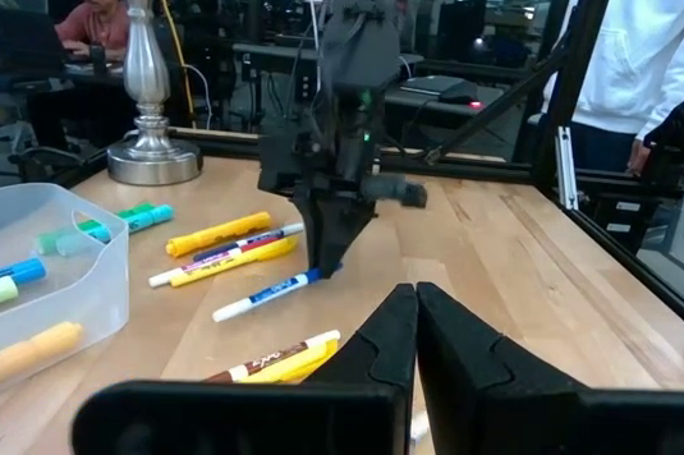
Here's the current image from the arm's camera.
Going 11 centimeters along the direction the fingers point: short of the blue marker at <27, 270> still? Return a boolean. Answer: True
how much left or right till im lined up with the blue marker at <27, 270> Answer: The horizontal offset in the image from the tool tip to the blue marker at <27, 270> is 30.2 centimeters to the left.
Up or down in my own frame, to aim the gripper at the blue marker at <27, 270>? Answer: To aim directly at the blue marker at <27, 270>, the end effector must shift, in its own frame, down.
